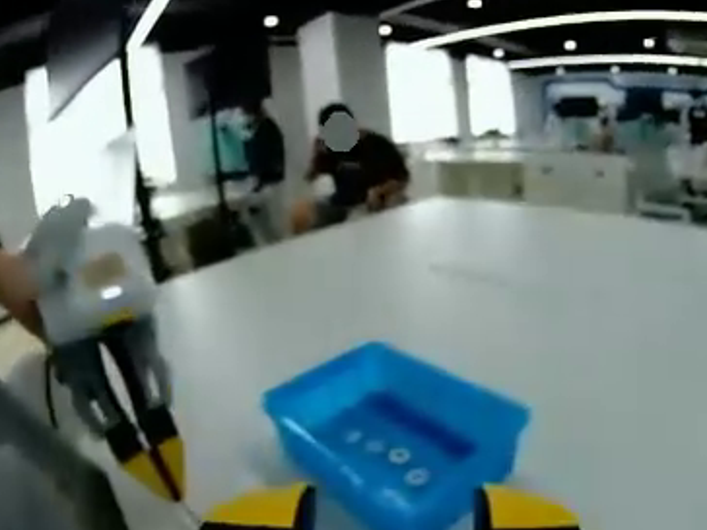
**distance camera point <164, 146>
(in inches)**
152.1 inches.

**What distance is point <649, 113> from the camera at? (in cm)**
373.5 centimeters.

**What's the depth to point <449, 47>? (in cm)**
485.3 centimeters.

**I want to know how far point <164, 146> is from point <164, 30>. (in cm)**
125.3 centimeters.

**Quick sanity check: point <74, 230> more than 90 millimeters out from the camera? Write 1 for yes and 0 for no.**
1

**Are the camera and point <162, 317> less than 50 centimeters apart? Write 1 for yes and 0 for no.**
0

